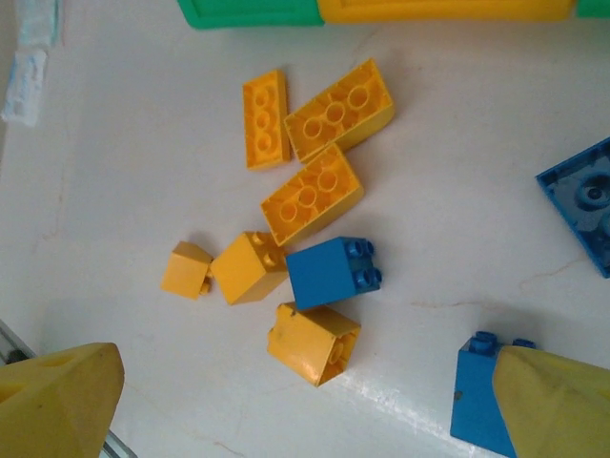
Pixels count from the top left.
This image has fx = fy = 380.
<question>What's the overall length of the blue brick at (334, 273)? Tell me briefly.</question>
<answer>Looks like 50 millimeters.</answer>
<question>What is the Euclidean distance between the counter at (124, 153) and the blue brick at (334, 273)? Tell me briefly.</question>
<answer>About 276 millimeters apart.</answer>
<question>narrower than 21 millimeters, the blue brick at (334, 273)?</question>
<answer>no</answer>
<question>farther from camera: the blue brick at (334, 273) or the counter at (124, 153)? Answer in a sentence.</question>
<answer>The counter is farther.</answer>
